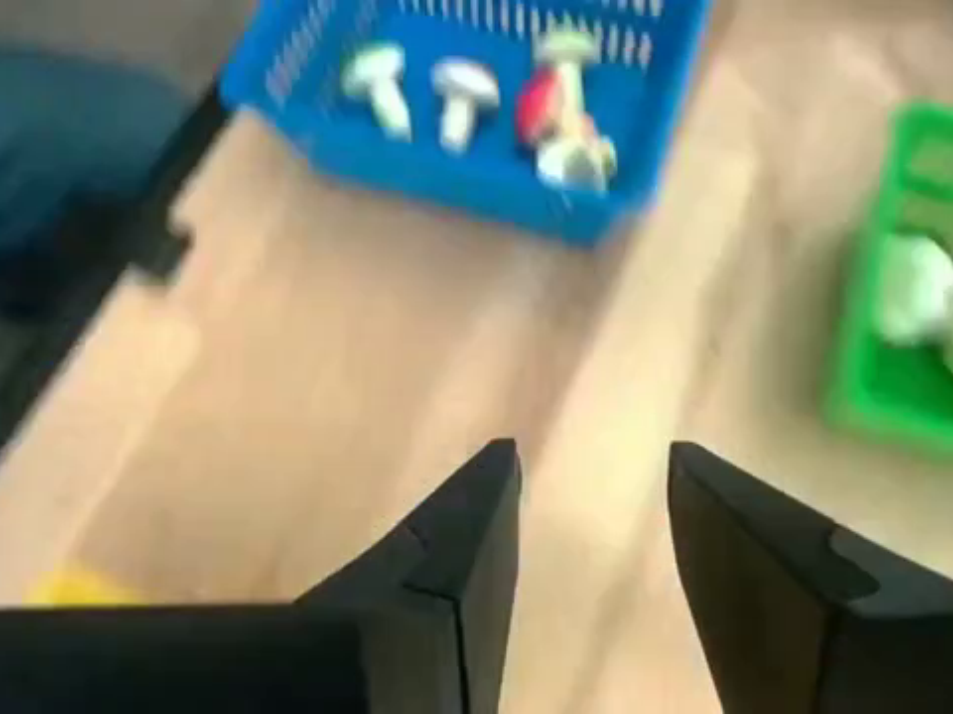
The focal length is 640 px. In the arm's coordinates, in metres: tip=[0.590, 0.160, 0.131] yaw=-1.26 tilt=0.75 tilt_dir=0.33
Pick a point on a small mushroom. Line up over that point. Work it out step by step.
Small mushroom: at (374, 70)
Going straight down, the gripper lands at: (570, 549)
Gap right in the image: about -0.078 m
Gap up in the image: about 0.187 m
Image right, in the arm's axes = (cos(yaw), sin(yaw)) = (cos(-1.26), sin(-1.26)) = (0.306, -0.952)
Image up, in the arm's axes = (-sin(yaw), cos(yaw)) = (0.952, 0.306)
Move = gap right * image right + gap up * image up = -0.078 * (0.306, -0.952) + 0.187 * (0.952, 0.306) = (0.154, 0.131) m
Goal = tip + move = (0.590, 0.160) + (0.154, 0.131) = (0.744, 0.291) m
Distance to move = sqrt(0.154^2 + 0.131^2) = 0.202 m
Lined up to begin with (within 0.02 m)? 0.202 >= 0.02, so no
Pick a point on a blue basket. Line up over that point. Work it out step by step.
Blue basket: at (280, 78)
Going straight down, the gripper lands at: (570, 549)
Gap right in the image: about -0.106 m
Gap up in the image: about 0.162 m
Image right, in the arm's axes = (cos(yaw), sin(yaw)) = (cos(-1.26), sin(-1.26)) = (0.306, -0.952)
Image up, in the arm's axes = (-sin(yaw), cos(yaw)) = (0.952, 0.306)
Move = gap right * image right + gap up * image up = -0.106 * (0.306, -0.952) + 0.162 * (0.952, 0.306) = (0.122, 0.150) m
Goal = tip + move = (0.590, 0.160) + (0.122, 0.150) = (0.712, 0.310) m
Distance to move = sqrt(0.122^2 + 0.150^2) = 0.193 m
Lined up to begin with (within 0.02 m)? 0.193 >= 0.02, so no
